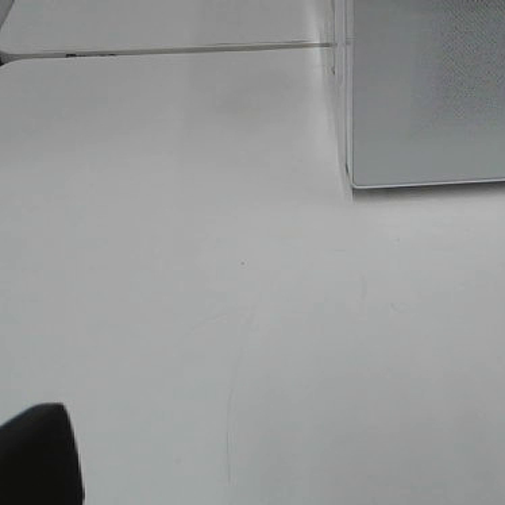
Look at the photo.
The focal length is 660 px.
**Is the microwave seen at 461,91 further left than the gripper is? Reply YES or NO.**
NO.

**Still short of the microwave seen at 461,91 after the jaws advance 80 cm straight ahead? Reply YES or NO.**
NO.

